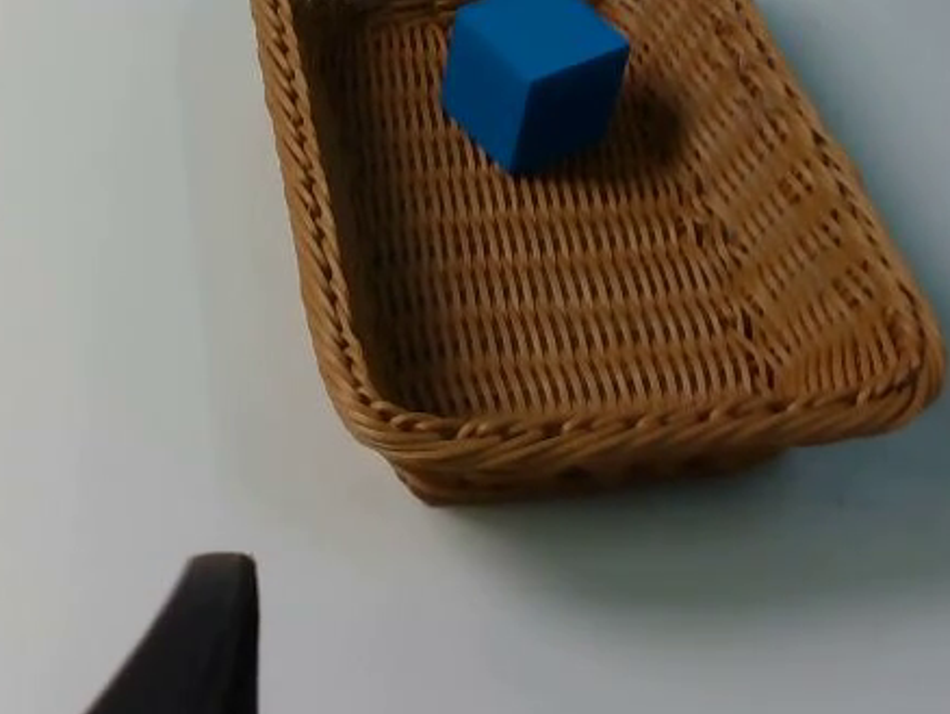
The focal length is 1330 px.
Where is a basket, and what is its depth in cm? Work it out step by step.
Location: (298, 153)
Edges: (292, 218), (820, 119)
Size in pixels = sqrt((820 - 292)^2 + (218 - 119)^2) = 537 px
Real size ≈ 19.9 cm
Distance from the camera = focal length * real size / size in pixels = 1330 * 19.9 / 537 = 49.3 cm
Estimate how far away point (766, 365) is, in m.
0.486
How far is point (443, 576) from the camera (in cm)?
43.6
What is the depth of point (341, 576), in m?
0.434
